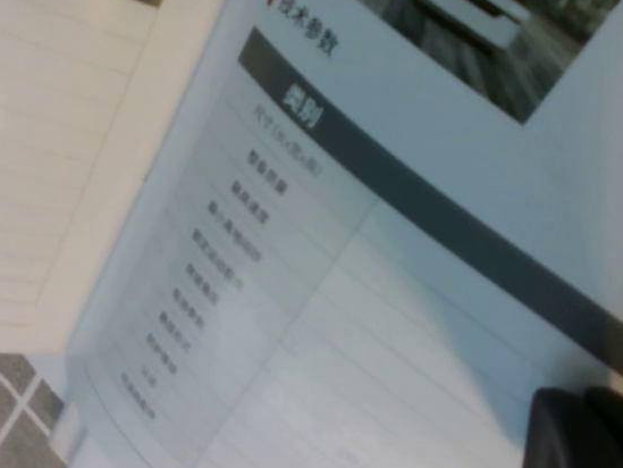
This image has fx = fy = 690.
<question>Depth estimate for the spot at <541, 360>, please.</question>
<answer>Depth: 121 mm.</answer>
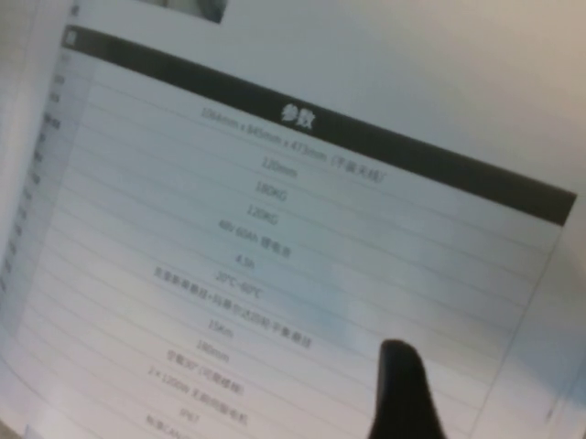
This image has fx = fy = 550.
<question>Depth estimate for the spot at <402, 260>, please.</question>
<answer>Depth: 149 mm.</answer>
